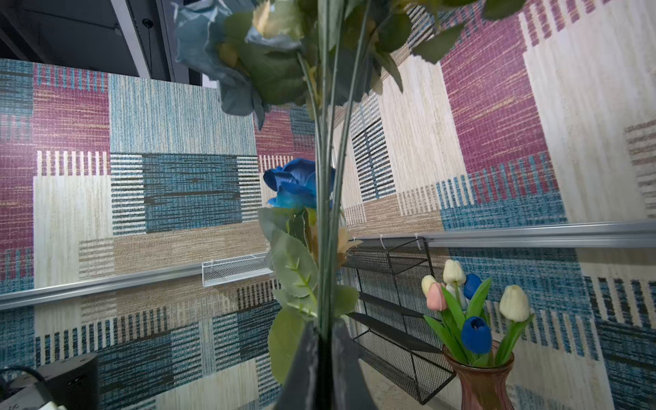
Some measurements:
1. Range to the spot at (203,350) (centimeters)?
Roughly 66.2 cm from the viewpoint.
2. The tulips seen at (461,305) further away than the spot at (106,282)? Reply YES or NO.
NO
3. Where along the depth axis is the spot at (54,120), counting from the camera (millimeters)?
582 mm from the camera.
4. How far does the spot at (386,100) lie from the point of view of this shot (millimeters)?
It's about 654 mm away.
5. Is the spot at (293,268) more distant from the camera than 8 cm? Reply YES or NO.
YES
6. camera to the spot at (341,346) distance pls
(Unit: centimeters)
Maybe 7.6 cm.
